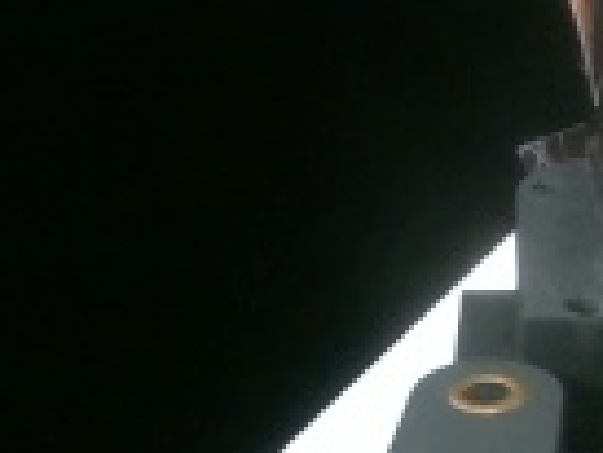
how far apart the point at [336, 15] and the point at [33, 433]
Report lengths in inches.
It's about 25.5 inches.
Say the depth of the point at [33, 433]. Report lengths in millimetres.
The depth is 1225 millimetres.
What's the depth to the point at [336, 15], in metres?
Looks like 1.343 metres.
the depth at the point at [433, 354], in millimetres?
The camera is 510 millimetres from the point at [433, 354].
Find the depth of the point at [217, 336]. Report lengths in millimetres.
I'd say 1310 millimetres.
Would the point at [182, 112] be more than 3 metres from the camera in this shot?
No.
